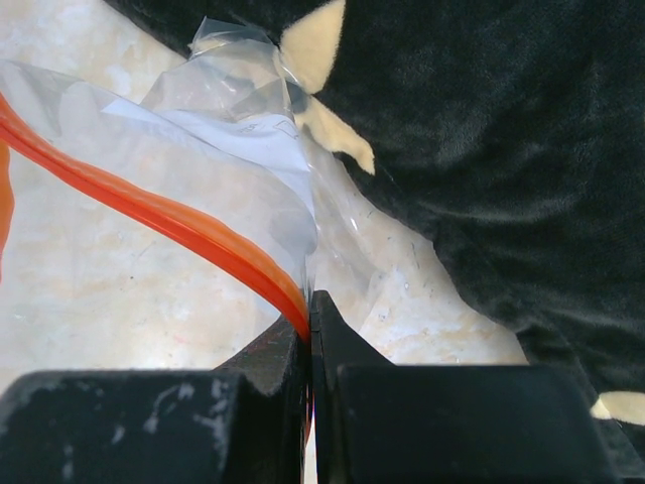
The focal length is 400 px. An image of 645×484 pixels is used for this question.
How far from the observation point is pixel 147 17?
0.28 metres

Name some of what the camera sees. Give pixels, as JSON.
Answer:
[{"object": "zipper", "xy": [181, 227]}, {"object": "zip-top bag", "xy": [232, 141]}]

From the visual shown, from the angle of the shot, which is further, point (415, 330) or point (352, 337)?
point (415, 330)

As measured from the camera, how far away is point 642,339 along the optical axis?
0.24m

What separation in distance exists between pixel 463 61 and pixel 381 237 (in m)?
0.17

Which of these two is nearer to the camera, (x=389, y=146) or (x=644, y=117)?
(x=644, y=117)

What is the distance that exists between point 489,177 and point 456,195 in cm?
2.6

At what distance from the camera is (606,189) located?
8.34 inches

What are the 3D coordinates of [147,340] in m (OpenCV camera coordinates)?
(-0.134, 0.073, 0.302)

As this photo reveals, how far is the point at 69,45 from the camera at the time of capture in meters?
0.30

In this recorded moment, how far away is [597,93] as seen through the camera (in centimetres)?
19.5

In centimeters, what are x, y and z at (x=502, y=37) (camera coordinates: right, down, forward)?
(9.4, -10.8, 20.3)

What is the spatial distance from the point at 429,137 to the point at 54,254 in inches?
11.06

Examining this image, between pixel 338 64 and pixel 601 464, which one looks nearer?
pixel 601 464

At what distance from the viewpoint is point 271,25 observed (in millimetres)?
248

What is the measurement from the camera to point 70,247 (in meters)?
0.29

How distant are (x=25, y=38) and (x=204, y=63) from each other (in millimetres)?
203

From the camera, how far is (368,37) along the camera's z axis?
22.5 cm
